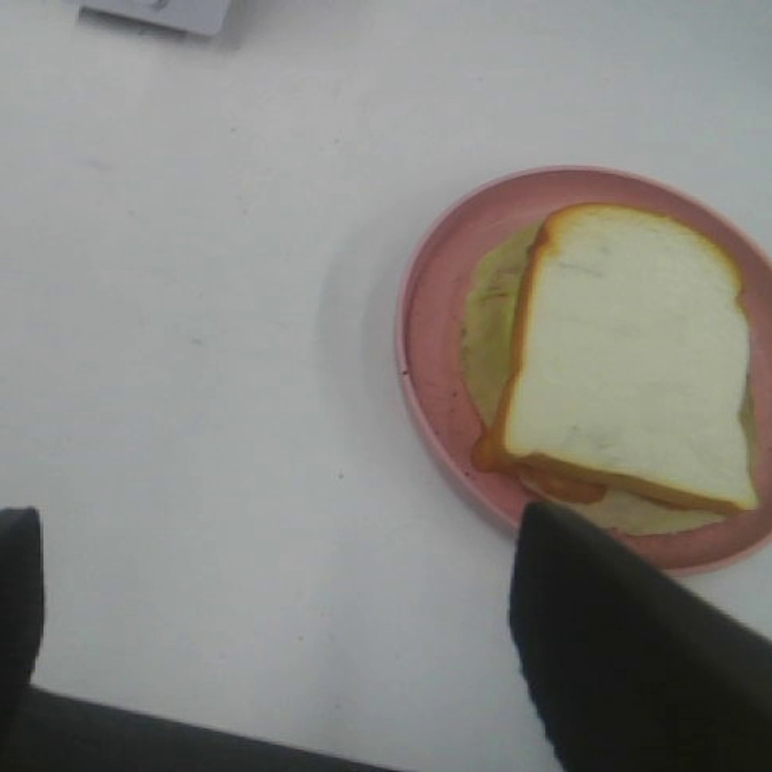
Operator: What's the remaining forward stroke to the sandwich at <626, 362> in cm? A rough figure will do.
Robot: 22 centimetres
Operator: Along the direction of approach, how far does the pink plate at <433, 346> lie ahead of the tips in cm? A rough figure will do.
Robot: 26 centimetres
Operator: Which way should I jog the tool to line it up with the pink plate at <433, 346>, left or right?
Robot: right
